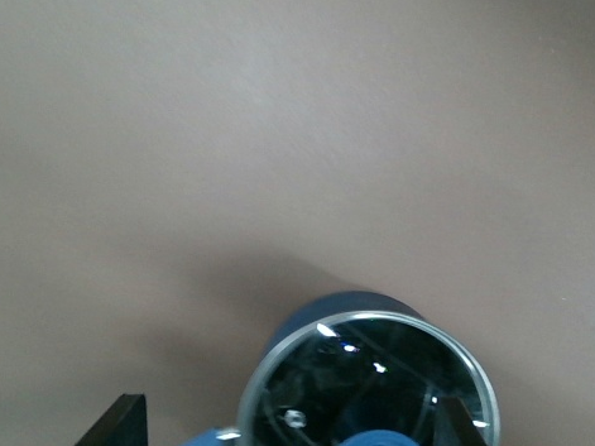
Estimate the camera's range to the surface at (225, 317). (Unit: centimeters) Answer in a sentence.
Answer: The surface at (225, 317) appears at a camera distance of 40.1 centimeters.
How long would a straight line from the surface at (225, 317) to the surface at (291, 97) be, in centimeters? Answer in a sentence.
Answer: The distance from the surface at (225, 317) to the surface at (291, 97) is 18.4 centimeters.
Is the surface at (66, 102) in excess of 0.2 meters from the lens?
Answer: yes
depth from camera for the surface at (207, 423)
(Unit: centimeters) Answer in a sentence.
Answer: The depth of the surface at (207, 423) is 40.9 centimeters.
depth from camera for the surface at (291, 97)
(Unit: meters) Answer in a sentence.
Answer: The surface at (291, 97) lies at roughly 0.384 meters from the camera.
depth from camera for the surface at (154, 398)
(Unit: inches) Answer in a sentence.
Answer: The range from the camera to the surface at (154, 398) is 16.1 inches.
